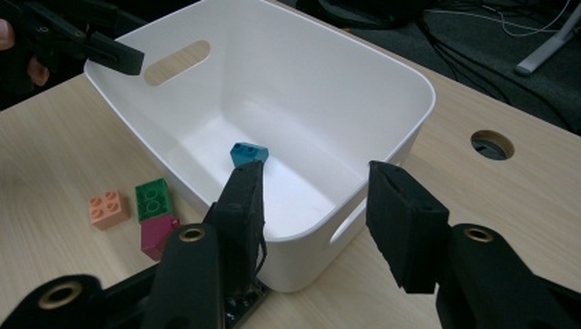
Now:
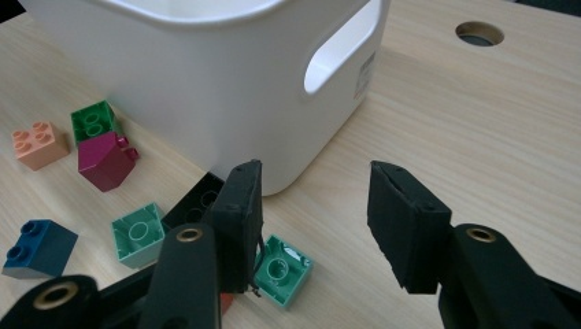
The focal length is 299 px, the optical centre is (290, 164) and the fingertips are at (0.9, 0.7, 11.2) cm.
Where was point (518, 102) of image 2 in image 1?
[516, 225]
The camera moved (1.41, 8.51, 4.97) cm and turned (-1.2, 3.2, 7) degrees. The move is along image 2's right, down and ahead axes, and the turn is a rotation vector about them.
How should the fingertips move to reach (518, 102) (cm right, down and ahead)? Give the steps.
Same point in image 1: (516, 225)
Lens distortion: small
Without the rotation = (516, 225) rotated by (1.2, -3.2, -7) degrees = (495, 190)
Parallax in y = 190 - 102 = 88 px
Pixels from centre = 190 - 164 = 26 px
Depth = (focal length × move down - pixels from centre × move ahead) / parallax = (299 × 8.51 - 26 × 4.97) / 88 = (2544.49 - 129.22) / 88 = 2415.27 / 88 = 27.4 cm
Right of the camera ≈ 21.2 cm
Down from the camera ≈ -5.7 cm
Offset = (right, down, depth) - fingertips = (21.2, -5.7, 27.4) - (0.9, 0.7, 11.2) = (20.3, -6.4, 16.2) cm
Between the fingers? no
